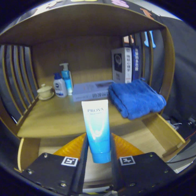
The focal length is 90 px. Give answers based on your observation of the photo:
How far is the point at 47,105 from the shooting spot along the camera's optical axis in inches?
14.22

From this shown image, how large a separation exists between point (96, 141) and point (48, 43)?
551mm

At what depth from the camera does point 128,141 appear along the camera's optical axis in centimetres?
28.8

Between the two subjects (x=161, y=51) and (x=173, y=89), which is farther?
(x=173, y=89)

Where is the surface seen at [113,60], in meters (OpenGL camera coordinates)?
(0.084, 0.244, -0.452)

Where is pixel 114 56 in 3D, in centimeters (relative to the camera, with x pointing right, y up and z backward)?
(8.6, 25.6, -42.2)

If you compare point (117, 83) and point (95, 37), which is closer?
point (117, 83)

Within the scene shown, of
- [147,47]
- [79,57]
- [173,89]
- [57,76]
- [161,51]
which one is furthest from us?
[173,89]

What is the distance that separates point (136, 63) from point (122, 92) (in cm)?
18.3

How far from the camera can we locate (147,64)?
308 mm

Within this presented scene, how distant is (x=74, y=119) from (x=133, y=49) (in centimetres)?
38.6

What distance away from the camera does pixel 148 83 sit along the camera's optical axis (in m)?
0.32

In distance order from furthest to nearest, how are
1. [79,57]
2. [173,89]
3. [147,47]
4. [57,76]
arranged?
[173,89]
[79,57]
[57,76]
[147,47]

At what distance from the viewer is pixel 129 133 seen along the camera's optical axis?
0.32 metres

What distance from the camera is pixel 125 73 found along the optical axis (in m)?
0.36

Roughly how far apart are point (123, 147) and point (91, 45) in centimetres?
52.4

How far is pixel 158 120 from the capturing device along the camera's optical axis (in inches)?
10.49

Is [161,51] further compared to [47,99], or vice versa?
[161,51]

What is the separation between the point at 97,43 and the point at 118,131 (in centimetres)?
52.4

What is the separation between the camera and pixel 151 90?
290mm

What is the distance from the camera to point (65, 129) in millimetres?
228

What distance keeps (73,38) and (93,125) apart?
19.88 inches

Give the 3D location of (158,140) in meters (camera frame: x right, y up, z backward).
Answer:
(0.241, -0.192, -0.256)
